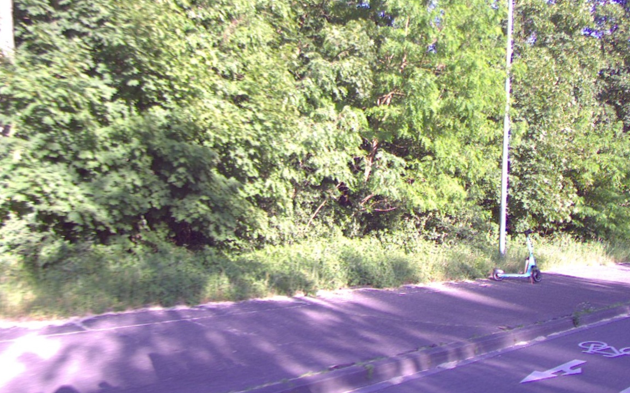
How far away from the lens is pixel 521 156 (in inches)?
765

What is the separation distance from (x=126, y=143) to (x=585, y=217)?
20878mm

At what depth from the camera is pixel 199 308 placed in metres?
7.57

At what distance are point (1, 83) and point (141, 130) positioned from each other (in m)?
2.08

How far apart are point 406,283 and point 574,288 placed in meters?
3.92

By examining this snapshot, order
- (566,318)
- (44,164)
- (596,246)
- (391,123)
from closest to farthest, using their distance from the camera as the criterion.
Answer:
(44,164) → (566,318) → (391,123) → (596,246)

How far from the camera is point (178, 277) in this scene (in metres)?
8.00

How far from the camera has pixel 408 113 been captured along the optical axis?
1169cm

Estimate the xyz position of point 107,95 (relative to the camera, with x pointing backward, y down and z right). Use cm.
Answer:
(-809, -147, -315)

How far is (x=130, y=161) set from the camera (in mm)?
8577

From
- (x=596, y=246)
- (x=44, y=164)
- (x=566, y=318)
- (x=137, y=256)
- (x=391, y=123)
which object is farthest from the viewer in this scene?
(x=596, y=246)

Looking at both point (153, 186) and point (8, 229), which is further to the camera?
point (153, 186)

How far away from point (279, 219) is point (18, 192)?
227 inches

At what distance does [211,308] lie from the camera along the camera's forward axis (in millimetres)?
7638

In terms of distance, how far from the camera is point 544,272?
580 inches

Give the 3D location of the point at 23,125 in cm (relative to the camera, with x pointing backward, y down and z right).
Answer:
(-769, -100, -426)

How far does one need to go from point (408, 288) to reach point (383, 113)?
4.89m

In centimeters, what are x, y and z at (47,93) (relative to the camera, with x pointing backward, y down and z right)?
(-722, -136, -364)

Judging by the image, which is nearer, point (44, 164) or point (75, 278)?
point (75, 278)

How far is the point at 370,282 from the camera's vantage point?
35.4 ft

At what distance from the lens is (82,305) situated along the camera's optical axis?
6975 millimetres

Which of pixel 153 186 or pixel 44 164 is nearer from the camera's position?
pixel 44 164

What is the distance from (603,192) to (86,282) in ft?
68.9
